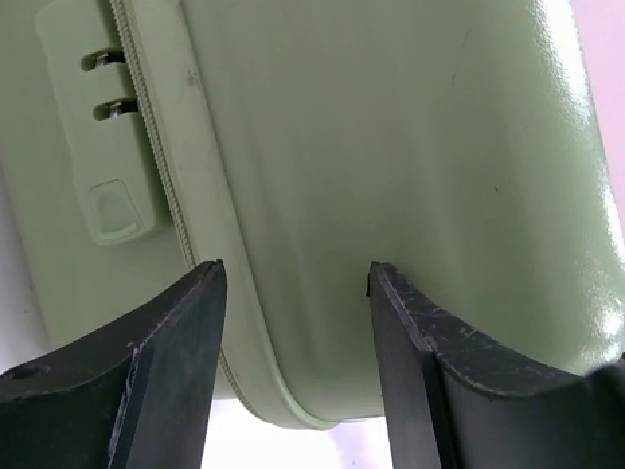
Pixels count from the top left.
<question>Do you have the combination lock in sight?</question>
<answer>Yes</answer>
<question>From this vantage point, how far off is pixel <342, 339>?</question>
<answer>Pixel <342, 339> is at a depth of 0.158m.</answer>
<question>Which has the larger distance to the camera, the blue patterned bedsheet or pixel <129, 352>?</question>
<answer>This photo doesn't show any blue patterned bedsheet.</answer>
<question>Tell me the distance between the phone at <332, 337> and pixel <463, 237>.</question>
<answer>I can't tell, because I don't see any phone.</answer>
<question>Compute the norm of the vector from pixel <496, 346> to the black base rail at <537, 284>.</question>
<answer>No black base rail in view, so I can't say.</answer>
